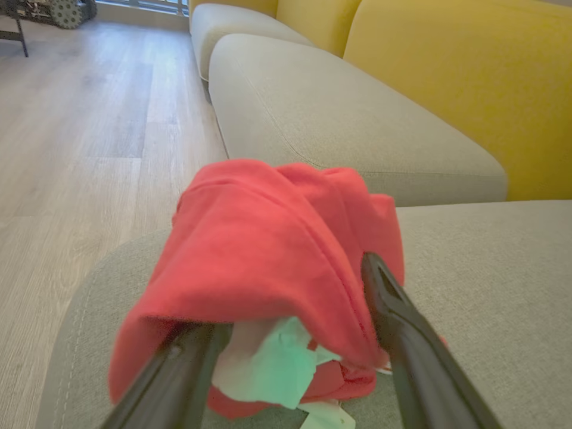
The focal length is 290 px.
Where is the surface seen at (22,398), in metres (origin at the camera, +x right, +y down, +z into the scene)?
(-0.404, 0.283, 0.458)

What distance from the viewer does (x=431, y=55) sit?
2.992 feet

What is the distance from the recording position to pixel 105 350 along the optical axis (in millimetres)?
208

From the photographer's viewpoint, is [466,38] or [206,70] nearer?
[466,38]

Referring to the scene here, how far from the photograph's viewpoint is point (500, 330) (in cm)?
24.4

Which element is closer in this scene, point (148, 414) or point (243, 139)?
point (148, 414)

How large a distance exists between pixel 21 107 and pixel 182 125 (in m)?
0.603

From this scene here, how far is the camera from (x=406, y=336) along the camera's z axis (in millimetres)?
78

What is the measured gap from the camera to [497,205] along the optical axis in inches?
17.85

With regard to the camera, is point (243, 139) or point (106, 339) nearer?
point (106, 339)

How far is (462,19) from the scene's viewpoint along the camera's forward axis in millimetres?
814

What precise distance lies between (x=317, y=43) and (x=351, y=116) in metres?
1.159

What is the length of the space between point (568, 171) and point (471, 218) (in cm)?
45.5

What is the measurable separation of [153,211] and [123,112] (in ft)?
2.295

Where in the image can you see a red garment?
(254, 249)

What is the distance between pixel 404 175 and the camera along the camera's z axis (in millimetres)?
528

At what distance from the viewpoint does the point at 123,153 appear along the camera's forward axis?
1.053 m

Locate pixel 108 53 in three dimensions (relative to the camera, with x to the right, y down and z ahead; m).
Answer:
(-1.128, -1.021, 1.924)

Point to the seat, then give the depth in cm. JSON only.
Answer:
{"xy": [515, 298], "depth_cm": 28.0}
